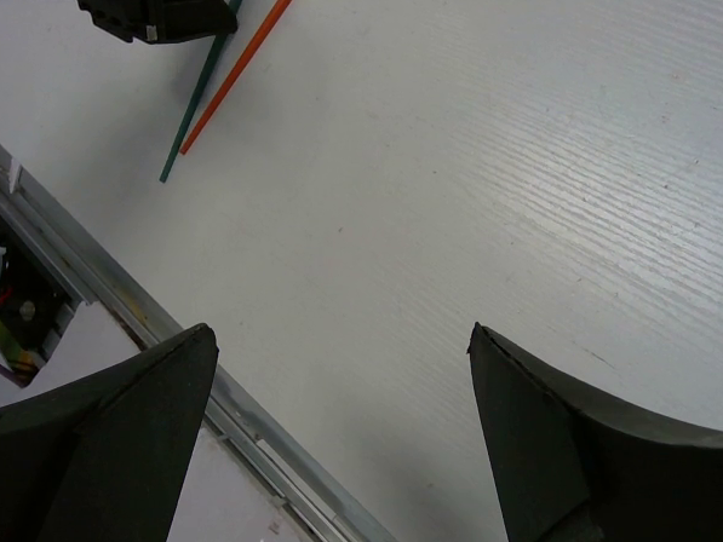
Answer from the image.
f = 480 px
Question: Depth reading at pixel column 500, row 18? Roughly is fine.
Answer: 29 cm

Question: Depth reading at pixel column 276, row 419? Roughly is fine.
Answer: 32 cm

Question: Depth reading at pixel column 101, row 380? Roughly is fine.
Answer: 10 cm

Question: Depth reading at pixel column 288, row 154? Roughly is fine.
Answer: 34 cm

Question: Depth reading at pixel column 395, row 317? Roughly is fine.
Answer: 29 cm

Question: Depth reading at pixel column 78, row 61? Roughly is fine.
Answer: 47 cm

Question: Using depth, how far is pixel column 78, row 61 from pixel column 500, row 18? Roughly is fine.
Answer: 41 cm

